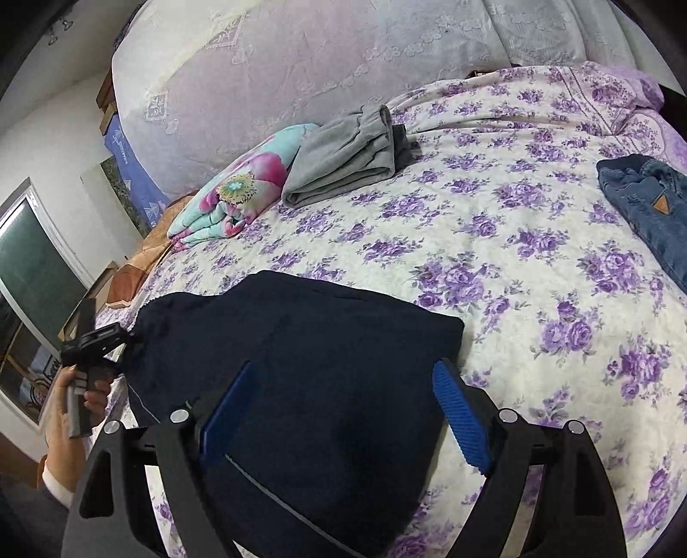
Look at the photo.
the surface at (430, 368) observed depth: 16.1 centimeters
camera range to the surface at (481, 279): 20.5 centimeters
camera-nearest of the surface at (439, 347) and the surface at (121, 252): the surface at (439, 347)
further back: the surface at (491, 179) or the surface at (517, 427): the surface at (491, 179)
depth at the surface at (334, 513): 11.4 centimeters
